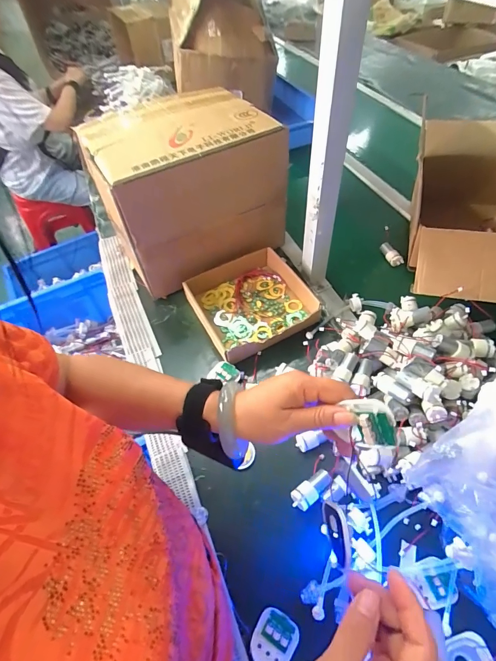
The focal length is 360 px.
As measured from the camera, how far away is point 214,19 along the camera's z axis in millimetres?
1042

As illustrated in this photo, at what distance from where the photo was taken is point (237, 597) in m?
0.475

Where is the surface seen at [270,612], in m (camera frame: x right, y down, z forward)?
(0.028, 0.357, 0.450)

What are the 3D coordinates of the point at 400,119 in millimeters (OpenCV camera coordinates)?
(561, -777, 1308)

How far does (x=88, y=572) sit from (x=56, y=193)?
67.38 inches

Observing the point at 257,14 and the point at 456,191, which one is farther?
the point at 257,14

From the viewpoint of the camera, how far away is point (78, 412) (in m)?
0.241

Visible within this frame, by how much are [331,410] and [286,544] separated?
1.052 feet

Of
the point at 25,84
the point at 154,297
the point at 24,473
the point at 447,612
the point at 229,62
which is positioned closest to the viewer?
the point at 24,473

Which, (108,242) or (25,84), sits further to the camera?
(25,84)

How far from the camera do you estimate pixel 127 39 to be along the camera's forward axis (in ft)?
5.012

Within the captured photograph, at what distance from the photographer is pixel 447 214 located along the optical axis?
0.954 meters

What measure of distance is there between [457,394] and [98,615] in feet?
1.728

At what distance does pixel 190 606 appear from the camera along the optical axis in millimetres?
306

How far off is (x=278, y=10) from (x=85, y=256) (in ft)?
5.939

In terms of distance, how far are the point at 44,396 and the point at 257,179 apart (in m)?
0.586

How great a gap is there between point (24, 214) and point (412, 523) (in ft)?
6.261

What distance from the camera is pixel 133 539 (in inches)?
9.65

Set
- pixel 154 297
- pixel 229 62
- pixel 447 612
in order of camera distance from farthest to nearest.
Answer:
pixel 229 62 > pixel 154 297 > pixel 447 612

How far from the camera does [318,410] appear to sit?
12.07 inches

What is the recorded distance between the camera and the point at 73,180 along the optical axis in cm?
152.1

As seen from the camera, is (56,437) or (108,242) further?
(108,242)

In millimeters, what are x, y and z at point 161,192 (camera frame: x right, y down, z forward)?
(-149, -236, 610)
